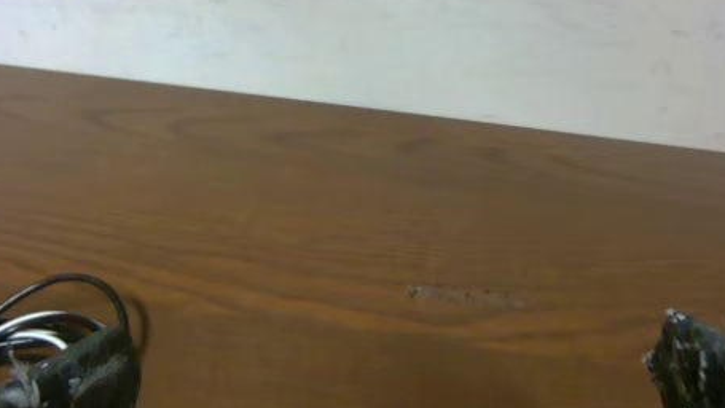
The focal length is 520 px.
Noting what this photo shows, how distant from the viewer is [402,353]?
30.8cm

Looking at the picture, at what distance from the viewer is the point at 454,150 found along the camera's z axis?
1.731ft

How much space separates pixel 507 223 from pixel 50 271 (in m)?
0.335

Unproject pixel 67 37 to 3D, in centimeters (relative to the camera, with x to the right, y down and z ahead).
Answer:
(-33.5, -19.0, 59.3)

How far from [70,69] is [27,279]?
0.368 meters

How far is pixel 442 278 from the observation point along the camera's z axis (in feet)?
1.201

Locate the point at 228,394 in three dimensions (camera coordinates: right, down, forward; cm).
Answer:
(-7.0, 10.0, 27.8)

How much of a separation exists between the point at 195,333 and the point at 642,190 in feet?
1.381

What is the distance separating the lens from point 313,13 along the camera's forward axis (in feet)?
1.772

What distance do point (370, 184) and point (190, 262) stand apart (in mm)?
170

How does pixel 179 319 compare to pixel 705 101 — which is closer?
pixel 179 319

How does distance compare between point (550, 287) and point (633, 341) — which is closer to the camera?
point (633, 341)

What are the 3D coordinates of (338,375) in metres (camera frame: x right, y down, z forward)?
(-0.013, 0.096, 0.293)

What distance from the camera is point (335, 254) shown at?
1.244 ft

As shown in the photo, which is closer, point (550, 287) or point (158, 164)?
point (550, 287)

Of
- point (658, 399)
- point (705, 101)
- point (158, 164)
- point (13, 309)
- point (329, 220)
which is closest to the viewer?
point (658, 399)

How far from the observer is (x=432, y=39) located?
536 millimetres

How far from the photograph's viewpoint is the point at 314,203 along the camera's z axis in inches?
16.92

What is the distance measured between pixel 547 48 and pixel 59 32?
541 millimetres

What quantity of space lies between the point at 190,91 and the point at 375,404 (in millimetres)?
444

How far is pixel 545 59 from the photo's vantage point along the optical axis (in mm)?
531

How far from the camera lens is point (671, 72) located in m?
0.521

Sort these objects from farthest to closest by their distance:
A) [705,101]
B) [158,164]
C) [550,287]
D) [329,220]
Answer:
[705,101] → [158,164] → [329,220] → [550,287]
